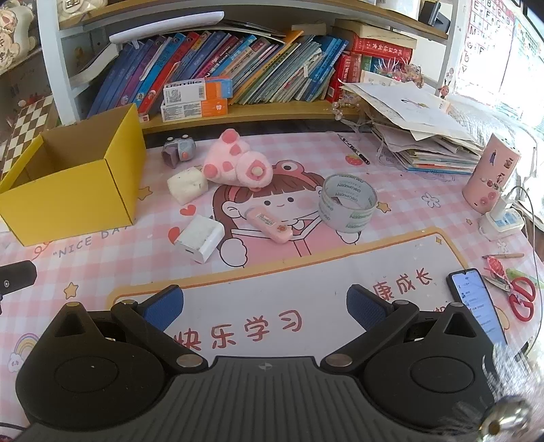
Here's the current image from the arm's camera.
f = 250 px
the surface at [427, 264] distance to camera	31.3 cm
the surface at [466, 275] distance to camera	28.3 cm
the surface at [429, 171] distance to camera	47.6 cm
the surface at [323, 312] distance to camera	26.8 cm
